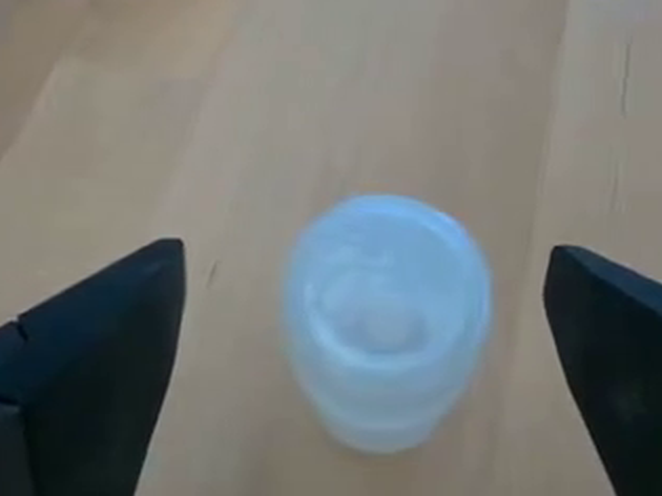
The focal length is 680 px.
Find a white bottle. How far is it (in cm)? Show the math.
Position in the image: (387, 301)
Edge pixels: (284, 324), (488, 324)
Apparent span = 488 - 284 = 204 px
Real span ~ 3.0 cm
Depth = focal length * real span / apparent span = 680 * 3.0 / 204 = 10.0 cm
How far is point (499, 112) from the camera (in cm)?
18.2
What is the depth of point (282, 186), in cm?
17.7
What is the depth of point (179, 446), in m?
0.147
